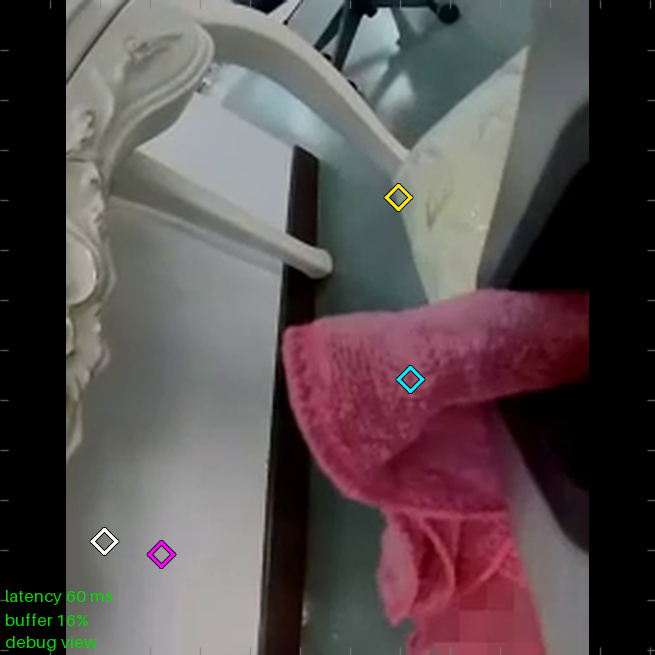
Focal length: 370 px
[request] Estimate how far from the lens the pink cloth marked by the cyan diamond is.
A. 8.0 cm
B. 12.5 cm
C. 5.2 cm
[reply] A. 8.0 cm
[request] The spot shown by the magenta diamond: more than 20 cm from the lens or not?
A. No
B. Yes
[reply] B. Yes
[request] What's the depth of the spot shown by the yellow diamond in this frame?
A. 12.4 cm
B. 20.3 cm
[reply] B. 20.3 cm
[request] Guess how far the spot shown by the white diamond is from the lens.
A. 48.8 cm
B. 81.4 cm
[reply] A. 48.8 cm
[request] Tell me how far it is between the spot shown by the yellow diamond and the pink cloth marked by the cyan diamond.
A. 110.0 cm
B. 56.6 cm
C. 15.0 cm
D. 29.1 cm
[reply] C. 15.0 cm
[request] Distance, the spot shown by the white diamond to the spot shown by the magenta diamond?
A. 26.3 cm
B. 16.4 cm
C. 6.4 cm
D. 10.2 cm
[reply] D. 10.2 cm
